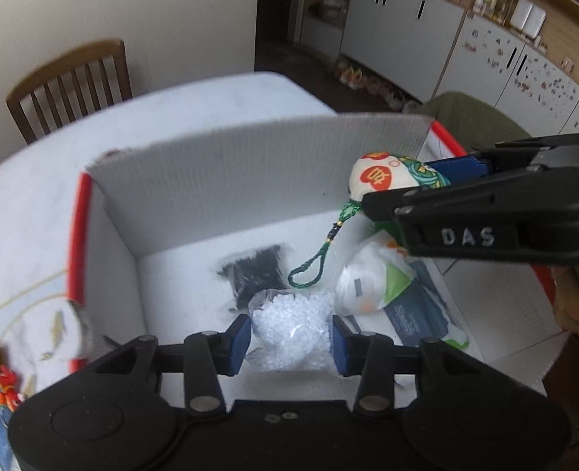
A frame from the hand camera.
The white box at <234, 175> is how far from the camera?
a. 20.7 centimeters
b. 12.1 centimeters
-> a
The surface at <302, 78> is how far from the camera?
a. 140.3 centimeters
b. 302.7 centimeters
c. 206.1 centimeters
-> c
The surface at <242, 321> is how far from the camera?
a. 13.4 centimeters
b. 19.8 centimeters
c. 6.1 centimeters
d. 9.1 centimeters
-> a
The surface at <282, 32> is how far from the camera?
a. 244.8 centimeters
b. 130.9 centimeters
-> a
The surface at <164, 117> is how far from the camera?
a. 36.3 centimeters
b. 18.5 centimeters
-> a
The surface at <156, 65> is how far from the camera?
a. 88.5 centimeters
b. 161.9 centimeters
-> a
